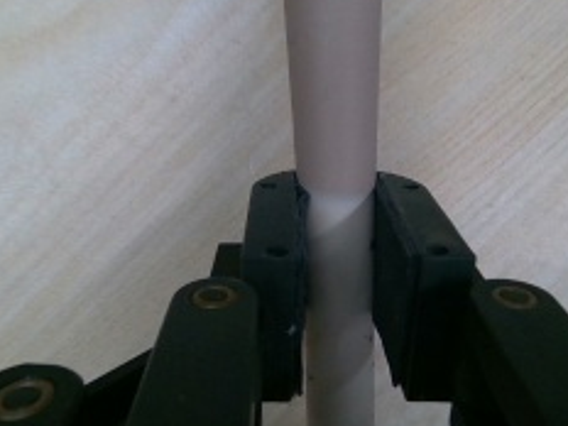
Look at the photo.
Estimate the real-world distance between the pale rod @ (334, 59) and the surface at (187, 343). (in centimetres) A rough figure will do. Approx. 5cm
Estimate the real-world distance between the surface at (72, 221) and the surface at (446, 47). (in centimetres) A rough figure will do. Approx. 11cm
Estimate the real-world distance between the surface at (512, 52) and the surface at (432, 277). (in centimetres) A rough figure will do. Approx. 9cm
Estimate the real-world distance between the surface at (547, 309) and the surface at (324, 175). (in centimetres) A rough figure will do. Approx. 4cm
